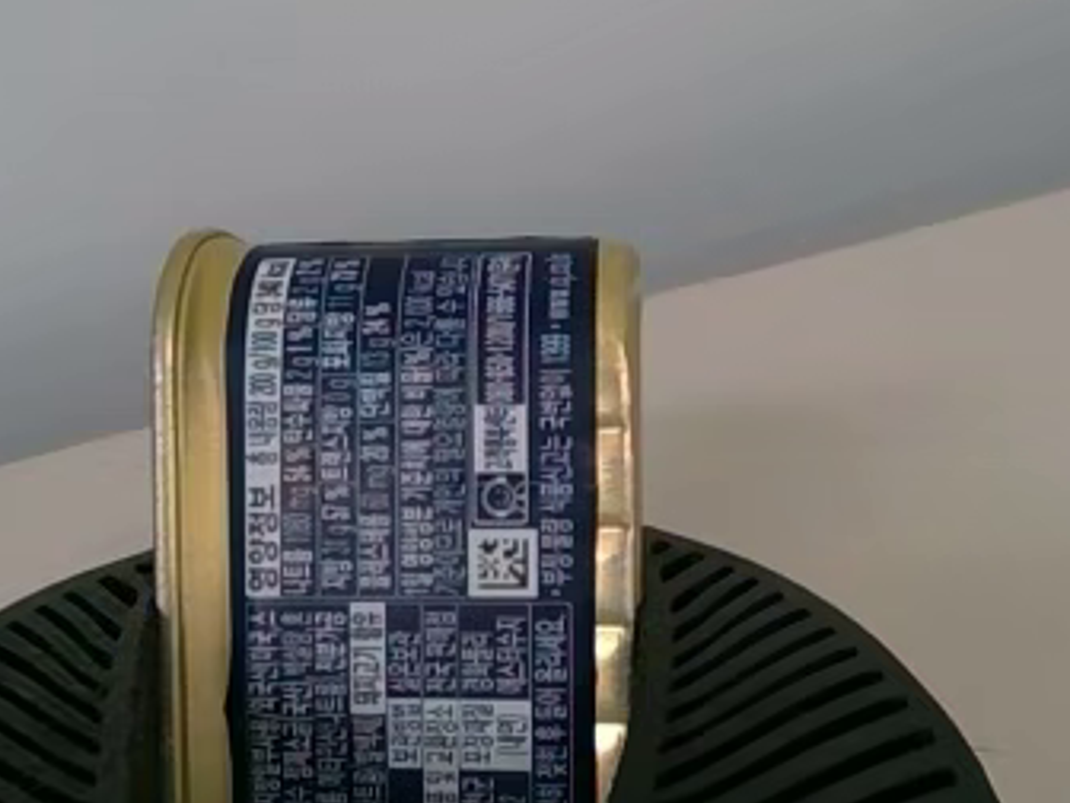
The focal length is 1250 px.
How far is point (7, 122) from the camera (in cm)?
31.6
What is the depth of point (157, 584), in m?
0.117
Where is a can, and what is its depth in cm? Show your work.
Location: (396, 498)
Endpoints: (167, 658), (628, 658)
Size in pixels = 628 - 167 = 461 px
True size ≈ 4.3 cm
Distance from the camera = focal length * true size / size in pixels = 1250 * 4.3 / 461 = 11.7 cm
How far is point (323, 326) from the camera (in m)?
0.115
